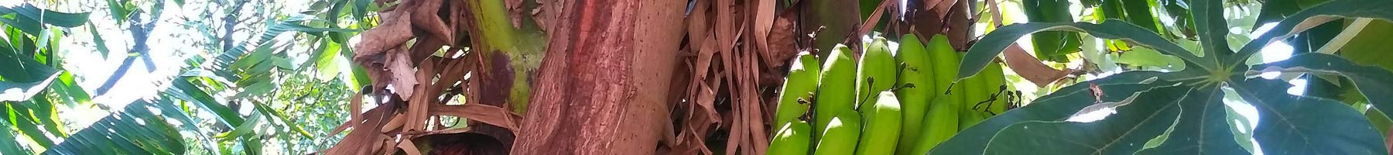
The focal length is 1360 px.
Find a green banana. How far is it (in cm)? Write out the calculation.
Location: (835, 88)
Endpoints: (816, 139), (846, 46)
Apparent span = sqrt((846 - 816)^2 + (139 - 46)^2) = 98 px
Actual span ≈ 12.0 cm
Depth = focal length * actual span / apparent span = 1360 * 12.0 / 98 = 166.5 cm
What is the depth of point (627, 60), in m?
1.75
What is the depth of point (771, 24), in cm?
188.4
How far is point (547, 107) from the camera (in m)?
1.74
